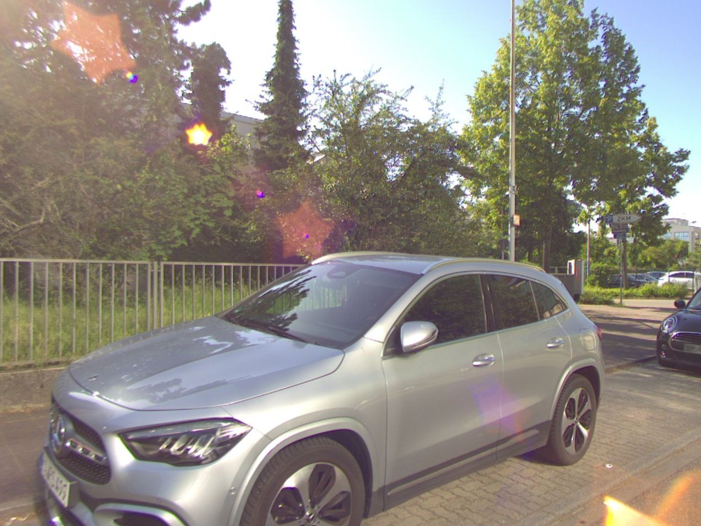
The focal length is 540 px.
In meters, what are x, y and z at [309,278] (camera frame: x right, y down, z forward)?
(-0.32, 0.12, 4.24)

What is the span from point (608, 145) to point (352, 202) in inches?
598

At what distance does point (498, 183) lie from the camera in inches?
1002

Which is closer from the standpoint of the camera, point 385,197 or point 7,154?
point 7,154

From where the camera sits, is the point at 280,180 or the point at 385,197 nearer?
the point at 385,197

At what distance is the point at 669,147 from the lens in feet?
89.7

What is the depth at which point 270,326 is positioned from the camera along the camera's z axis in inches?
130

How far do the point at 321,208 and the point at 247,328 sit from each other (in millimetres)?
8619

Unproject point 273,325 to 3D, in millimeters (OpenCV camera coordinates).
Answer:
(-464, 368, 3298)

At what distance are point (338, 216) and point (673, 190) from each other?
2327 cm

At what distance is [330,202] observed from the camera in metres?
12.0

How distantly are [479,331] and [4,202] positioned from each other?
7781 mm

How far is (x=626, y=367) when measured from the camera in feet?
28.4

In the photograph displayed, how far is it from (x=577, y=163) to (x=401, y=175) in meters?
13.6

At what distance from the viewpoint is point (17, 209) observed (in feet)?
27.6

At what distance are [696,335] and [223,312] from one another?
765 cm

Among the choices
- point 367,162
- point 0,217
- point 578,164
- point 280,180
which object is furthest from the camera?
point 578,164

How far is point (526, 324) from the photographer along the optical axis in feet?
12.9

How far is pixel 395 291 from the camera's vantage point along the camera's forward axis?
3.39 metres

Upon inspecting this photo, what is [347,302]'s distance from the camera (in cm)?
477

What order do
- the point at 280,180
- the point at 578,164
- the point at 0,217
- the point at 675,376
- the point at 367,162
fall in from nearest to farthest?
1. the point at 675,376
2. the point at 0,217
3. the point at 367,162
4. the point at 280,180
5. the point at 578,164

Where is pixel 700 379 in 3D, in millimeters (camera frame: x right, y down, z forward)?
(5131, 1640, 7909)

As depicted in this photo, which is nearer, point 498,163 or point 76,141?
point 76,141
